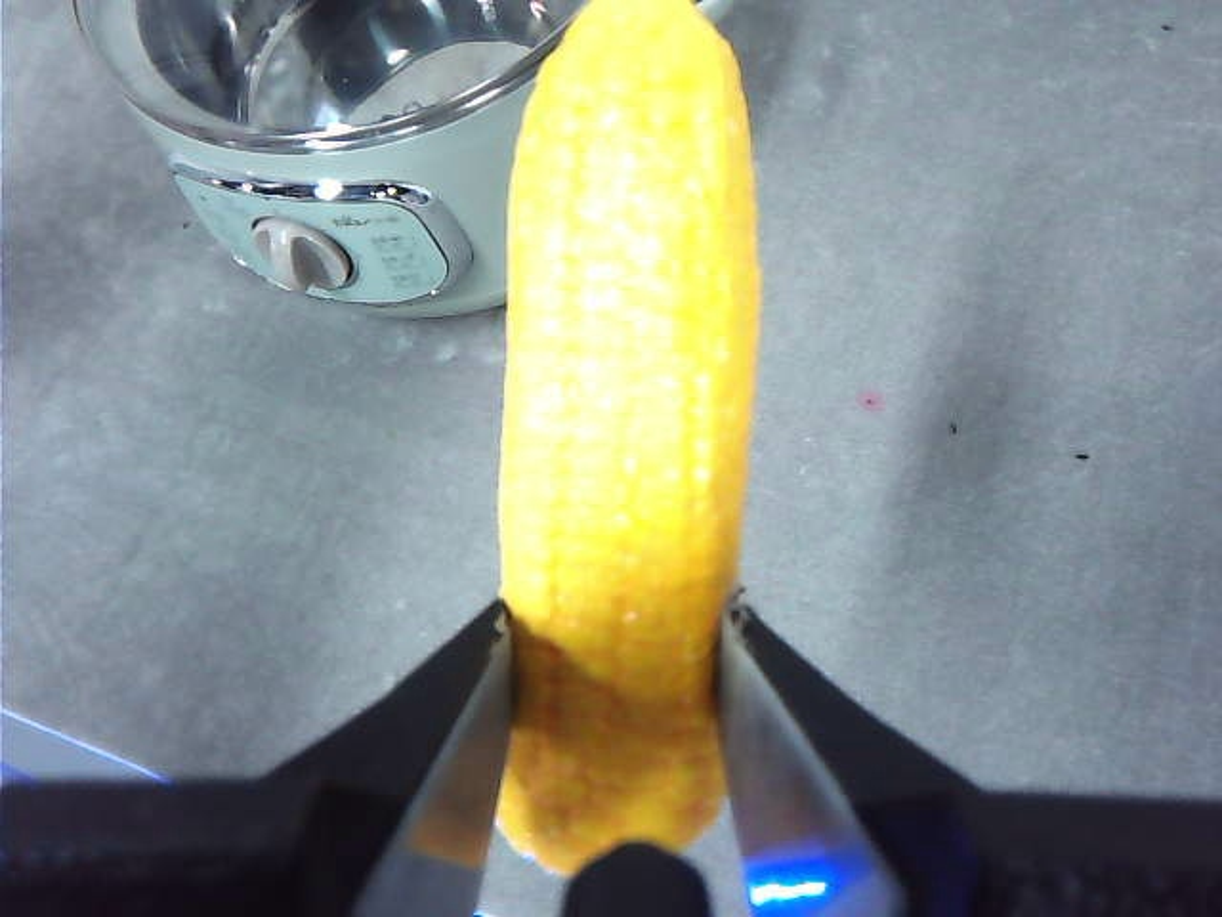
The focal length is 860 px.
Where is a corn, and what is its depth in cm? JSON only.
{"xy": [629, 409], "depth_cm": 11.2}
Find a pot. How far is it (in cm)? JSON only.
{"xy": [327, 172], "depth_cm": 31.1}
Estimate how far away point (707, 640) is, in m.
0.121
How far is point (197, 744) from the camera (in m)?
0.366
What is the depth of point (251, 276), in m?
0.450
